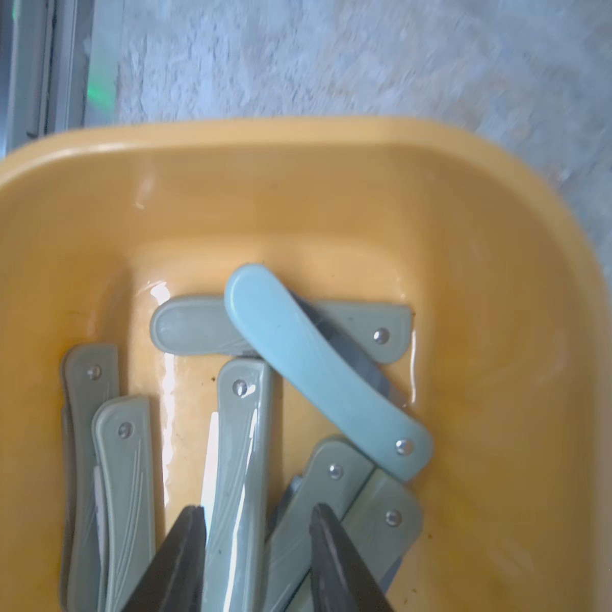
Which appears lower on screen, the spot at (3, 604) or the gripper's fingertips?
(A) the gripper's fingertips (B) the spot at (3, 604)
(B) the spot at (3, 604)
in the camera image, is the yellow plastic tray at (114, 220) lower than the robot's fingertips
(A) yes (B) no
(B) no
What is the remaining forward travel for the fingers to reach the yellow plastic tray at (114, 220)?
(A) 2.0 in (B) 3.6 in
(A) 2.0 in
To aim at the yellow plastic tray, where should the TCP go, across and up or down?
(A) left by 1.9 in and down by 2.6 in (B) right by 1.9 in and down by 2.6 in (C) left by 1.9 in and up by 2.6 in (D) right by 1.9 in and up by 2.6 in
(C) left by 1.9 in and up by 2.6 in
